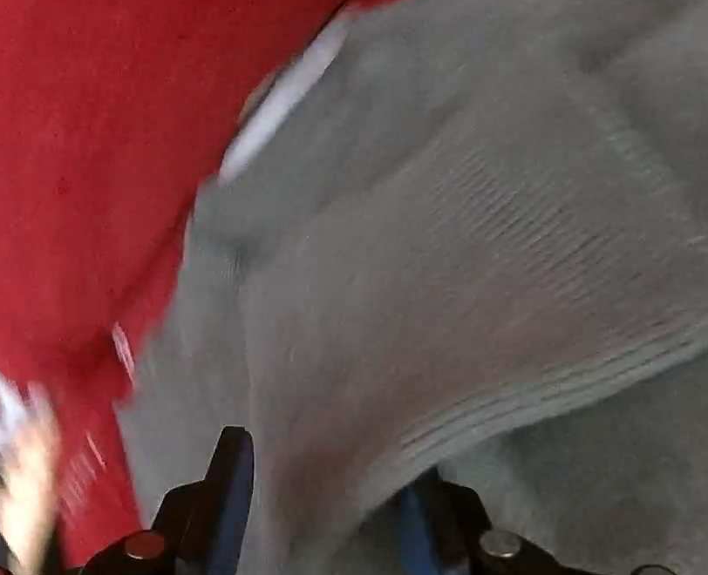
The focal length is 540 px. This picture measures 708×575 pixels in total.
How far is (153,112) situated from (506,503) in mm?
190

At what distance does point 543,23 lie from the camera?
122mm

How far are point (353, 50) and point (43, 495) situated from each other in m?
0.738

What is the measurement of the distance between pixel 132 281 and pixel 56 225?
9.9 centimetres

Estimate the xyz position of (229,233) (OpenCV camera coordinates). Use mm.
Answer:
(-57, -25, 242)

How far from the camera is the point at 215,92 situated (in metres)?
0.207

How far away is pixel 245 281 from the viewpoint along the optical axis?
0.224 meters

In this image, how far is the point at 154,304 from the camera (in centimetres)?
33.2

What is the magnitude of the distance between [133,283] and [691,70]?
1.107 feet

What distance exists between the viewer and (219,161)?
260 millimetres

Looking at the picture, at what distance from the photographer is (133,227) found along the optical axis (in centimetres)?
27.4

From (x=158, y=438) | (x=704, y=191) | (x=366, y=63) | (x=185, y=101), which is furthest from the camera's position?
(x=158, y=438)

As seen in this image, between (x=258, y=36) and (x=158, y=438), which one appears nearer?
(x=258, y=36)

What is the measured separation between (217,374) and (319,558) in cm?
14.0

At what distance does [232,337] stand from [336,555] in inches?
5.37

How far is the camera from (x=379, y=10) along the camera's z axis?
161 mm

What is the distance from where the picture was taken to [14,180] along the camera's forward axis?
0.664 ft

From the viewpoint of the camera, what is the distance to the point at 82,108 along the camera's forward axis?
18.0cm

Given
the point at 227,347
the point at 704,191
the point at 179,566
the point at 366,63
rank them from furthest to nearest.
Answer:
the point at 227,347
the point at 366,63
the point at 704,191
the point at 179,566

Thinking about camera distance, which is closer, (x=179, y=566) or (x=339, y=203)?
(x=179, y=566)

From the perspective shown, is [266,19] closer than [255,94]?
Yes

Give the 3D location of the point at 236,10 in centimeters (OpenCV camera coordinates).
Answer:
(-4.0, -9.8, 16.7)

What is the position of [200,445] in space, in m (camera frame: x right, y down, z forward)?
(-0.077, 0.080, 0.255)
